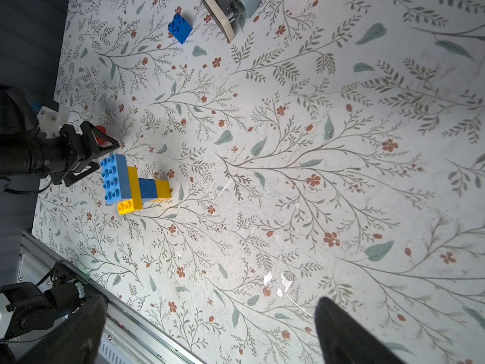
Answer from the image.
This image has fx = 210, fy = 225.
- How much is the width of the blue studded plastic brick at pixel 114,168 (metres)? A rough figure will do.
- 0.04 m
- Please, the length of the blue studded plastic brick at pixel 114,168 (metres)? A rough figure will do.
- 0.06 m
